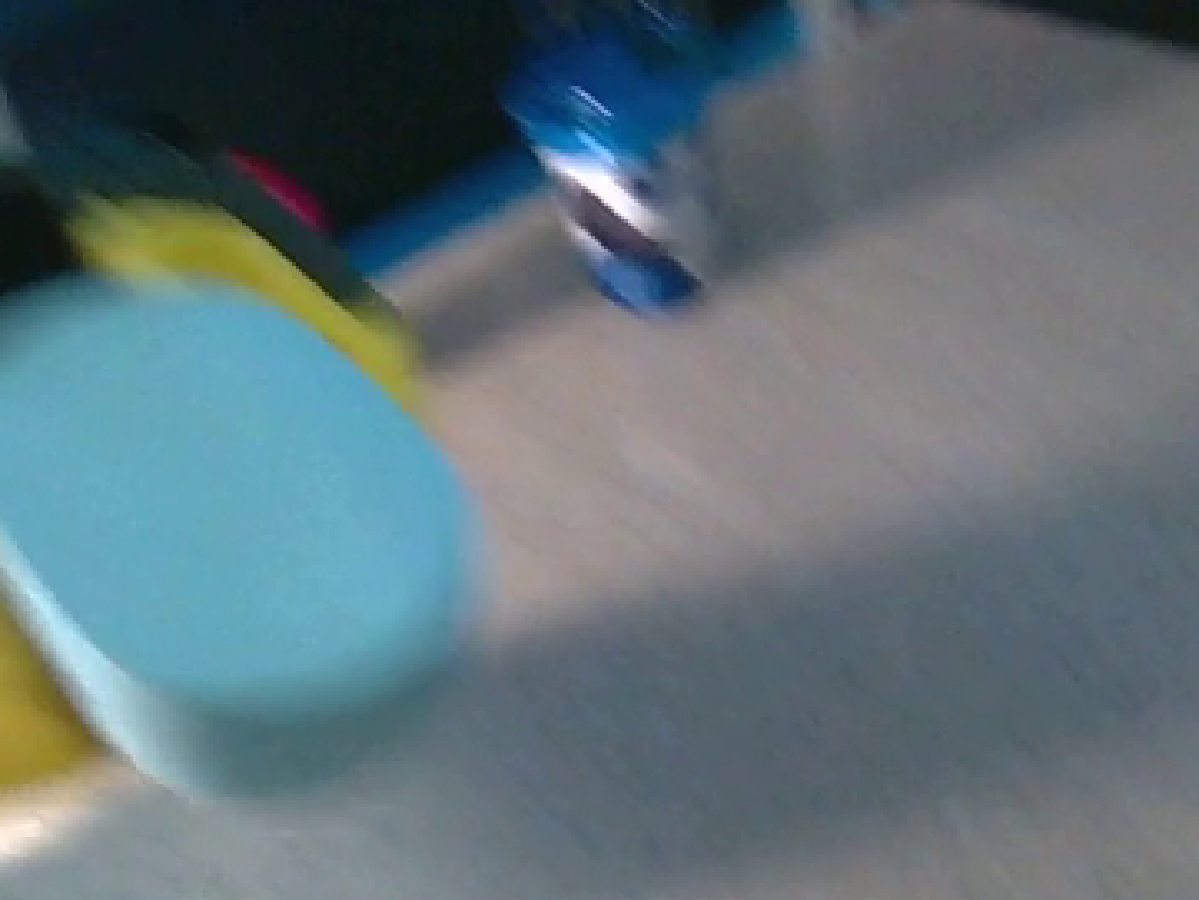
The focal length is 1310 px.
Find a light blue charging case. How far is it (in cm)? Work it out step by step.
Position in the image: (224, 533)
Endpoints: (28, 626), (382, 396)
Apparent size = √((382 − 28)² + (626 − 396)²) = 422 px
Physical size ≈ 4.1 cm
Distance from the camera = focal length × physical size / apparent size = 1310 × 4.1 / 422 = 12.7 cm
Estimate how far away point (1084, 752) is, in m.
0.394
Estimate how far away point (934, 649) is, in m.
0.437
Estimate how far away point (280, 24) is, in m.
0.682
